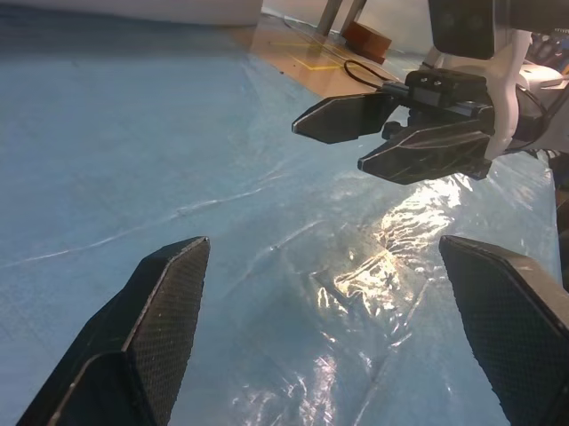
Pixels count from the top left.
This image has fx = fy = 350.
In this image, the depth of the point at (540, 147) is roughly 246 mm.
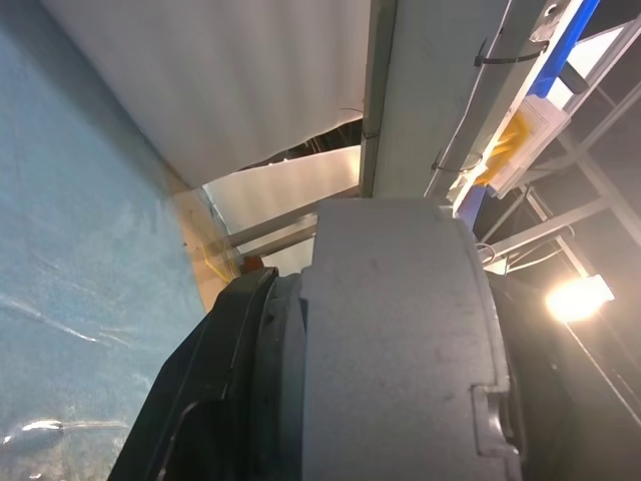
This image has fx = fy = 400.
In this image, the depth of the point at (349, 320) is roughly 64 mm.
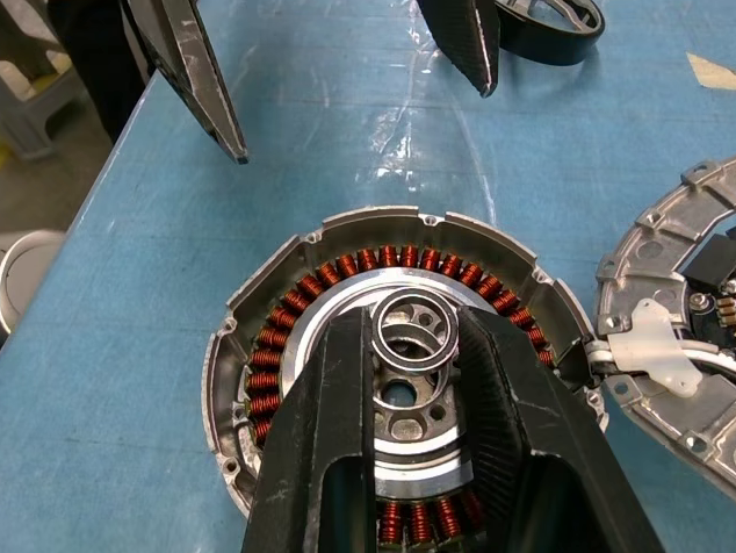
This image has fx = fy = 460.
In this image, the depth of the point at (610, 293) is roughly 115 mm.
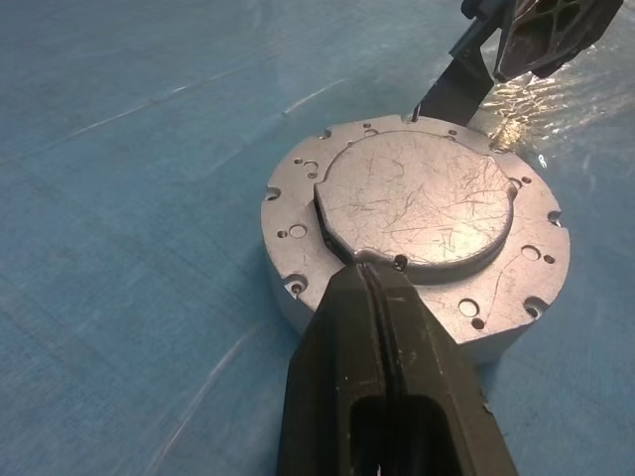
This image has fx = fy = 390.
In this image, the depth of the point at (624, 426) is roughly 114 mm.
